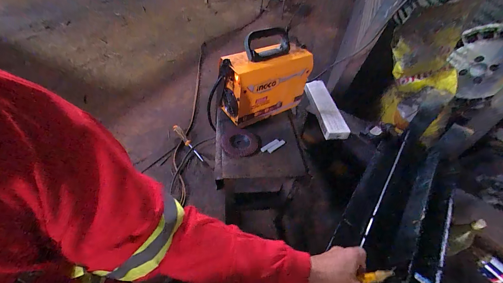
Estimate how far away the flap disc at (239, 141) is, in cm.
64.2
